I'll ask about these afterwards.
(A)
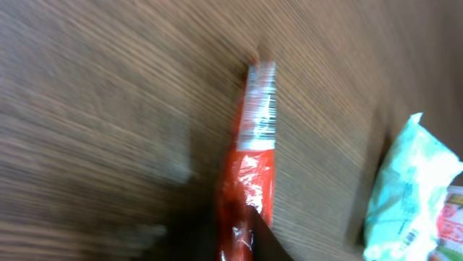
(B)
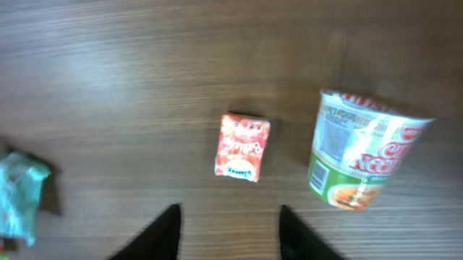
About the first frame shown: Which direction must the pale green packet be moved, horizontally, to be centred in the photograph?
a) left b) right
a
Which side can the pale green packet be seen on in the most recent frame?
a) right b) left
b
